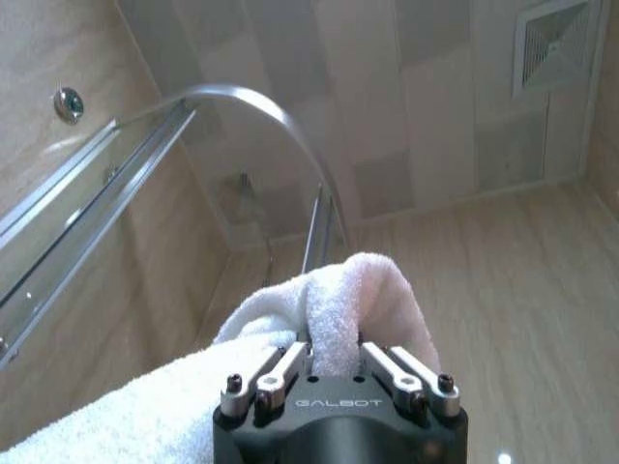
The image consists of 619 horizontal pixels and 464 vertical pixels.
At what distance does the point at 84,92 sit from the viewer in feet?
4.292

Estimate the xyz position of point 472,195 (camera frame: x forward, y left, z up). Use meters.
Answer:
(1.677, -0.855, 0.167)

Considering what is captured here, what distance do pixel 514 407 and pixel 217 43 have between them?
5.378 feet

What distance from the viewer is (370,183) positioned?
67.78 inches

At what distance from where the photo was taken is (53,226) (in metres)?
1.083

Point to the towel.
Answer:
[348,299]

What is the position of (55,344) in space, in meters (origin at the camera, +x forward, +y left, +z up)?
(1.059, 0.872, -0.273)

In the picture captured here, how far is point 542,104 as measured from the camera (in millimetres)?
1416

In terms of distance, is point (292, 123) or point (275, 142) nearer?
point (292, 123)

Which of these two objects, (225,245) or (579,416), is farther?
(225,245)

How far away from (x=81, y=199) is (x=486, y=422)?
155.7 centimetres

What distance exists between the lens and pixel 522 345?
115.0 centimetres

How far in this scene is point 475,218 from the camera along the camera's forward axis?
63.06 inches

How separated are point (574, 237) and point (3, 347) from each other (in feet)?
6.214

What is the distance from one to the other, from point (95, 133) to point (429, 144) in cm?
153.3

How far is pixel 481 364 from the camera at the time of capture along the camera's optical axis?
3.804 feet

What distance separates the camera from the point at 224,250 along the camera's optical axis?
2067 mm

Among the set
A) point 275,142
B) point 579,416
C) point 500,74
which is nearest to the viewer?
point 579,416
